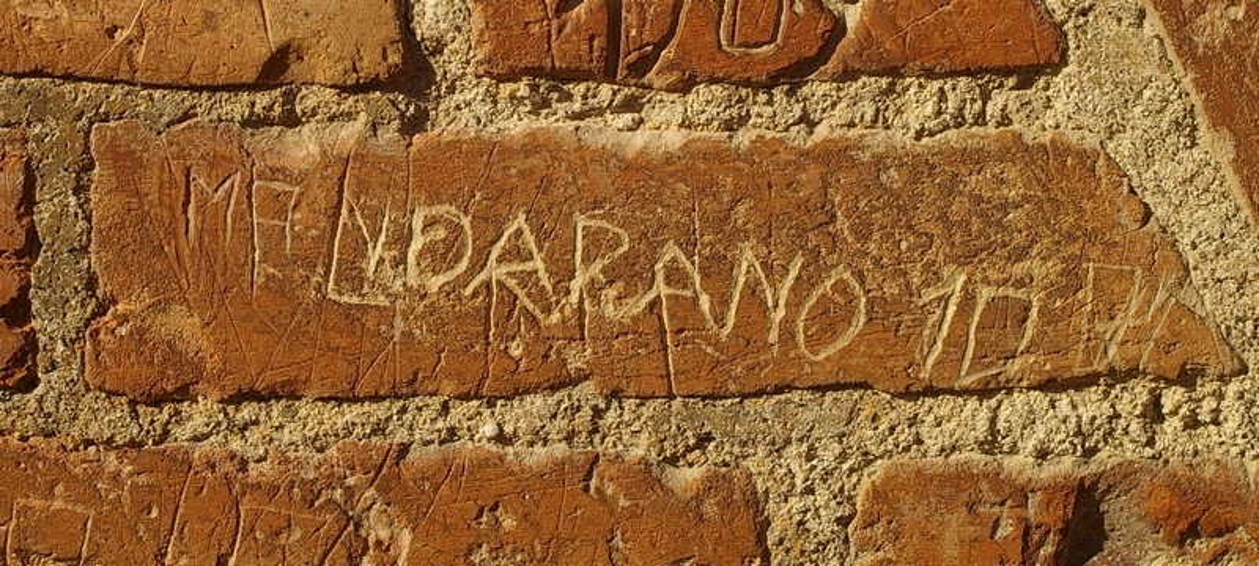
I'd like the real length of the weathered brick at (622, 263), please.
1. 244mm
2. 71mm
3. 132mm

1.

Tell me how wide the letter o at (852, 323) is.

14mm

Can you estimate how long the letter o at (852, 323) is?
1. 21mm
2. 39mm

1.

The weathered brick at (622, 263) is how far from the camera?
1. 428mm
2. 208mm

1.

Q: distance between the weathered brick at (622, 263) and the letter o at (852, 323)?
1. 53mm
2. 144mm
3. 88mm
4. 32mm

1.

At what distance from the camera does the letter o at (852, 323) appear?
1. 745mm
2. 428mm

2.

